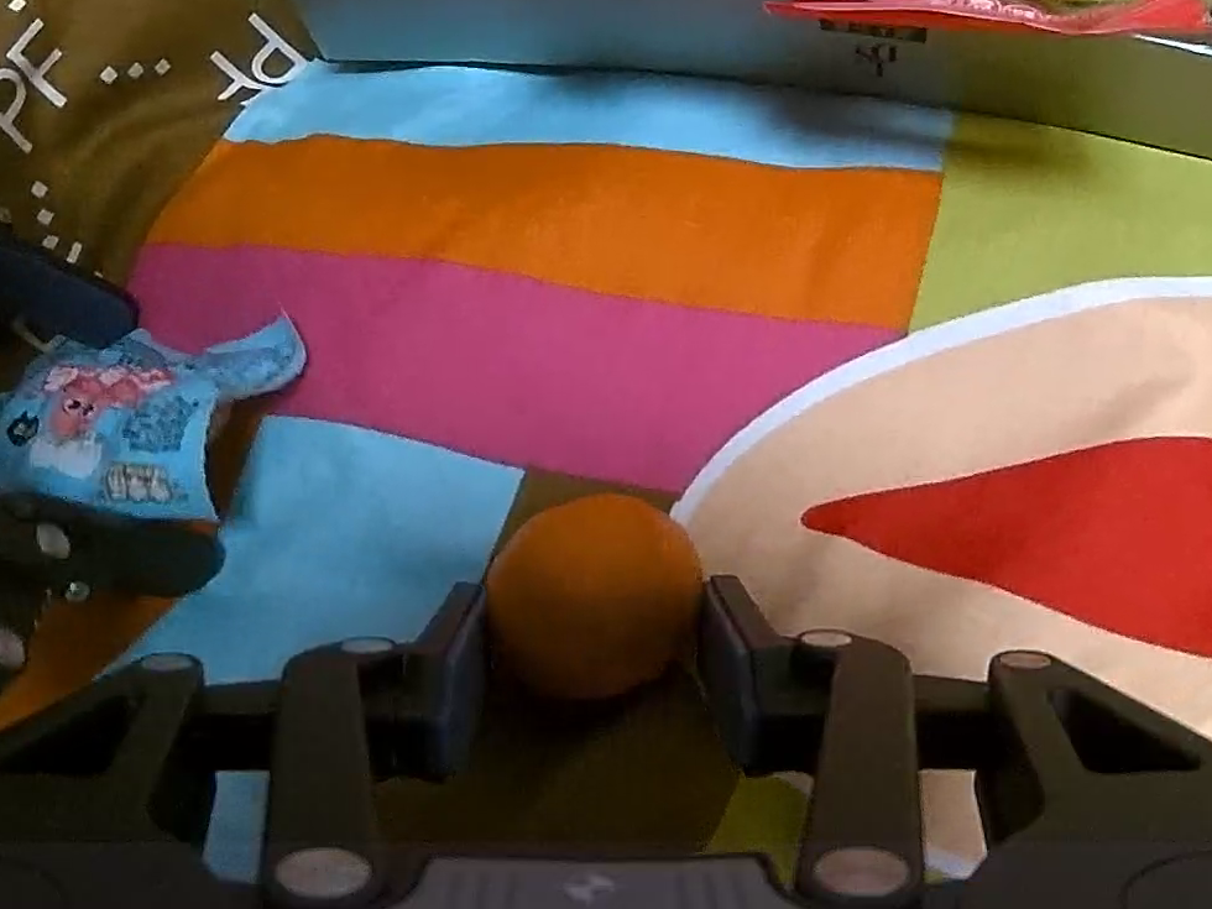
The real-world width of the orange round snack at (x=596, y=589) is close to 31 millimetres.
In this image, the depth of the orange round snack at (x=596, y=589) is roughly 129 millimetres.
